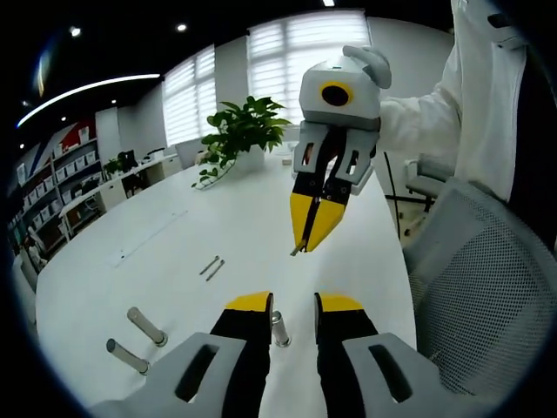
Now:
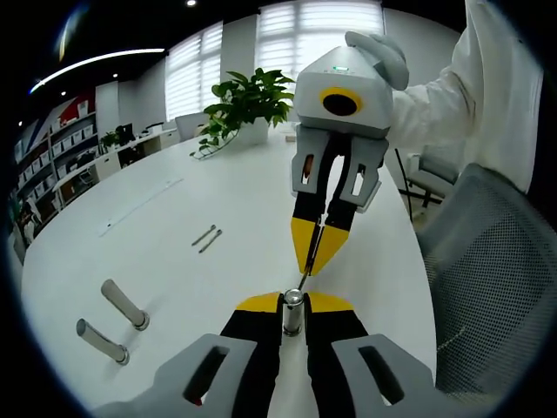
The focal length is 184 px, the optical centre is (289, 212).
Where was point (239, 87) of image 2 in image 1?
[233, 116]
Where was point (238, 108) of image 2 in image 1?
[233, 137]
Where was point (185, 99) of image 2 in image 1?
[184, 124]
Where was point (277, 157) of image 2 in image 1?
[274, 181]
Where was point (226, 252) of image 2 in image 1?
[229, 279]
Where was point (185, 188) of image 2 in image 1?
[190, 220]
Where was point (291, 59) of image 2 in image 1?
[283, 79]
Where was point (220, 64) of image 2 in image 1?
[215, 88]
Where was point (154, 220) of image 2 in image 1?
[164, 252]
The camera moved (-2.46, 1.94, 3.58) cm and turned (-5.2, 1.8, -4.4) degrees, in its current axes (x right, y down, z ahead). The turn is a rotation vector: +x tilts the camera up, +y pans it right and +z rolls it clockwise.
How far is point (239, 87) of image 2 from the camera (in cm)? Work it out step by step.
Same point in image 1: (233, 116)
Lens distortion: too large to triangulate
Estimated depth ≈ 65.0 cm
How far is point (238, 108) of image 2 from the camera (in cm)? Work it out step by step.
Same point in image 1: (233, 137)
Lens distortion: too large to triangulate
Estimated depth ≈ 64.5 cm
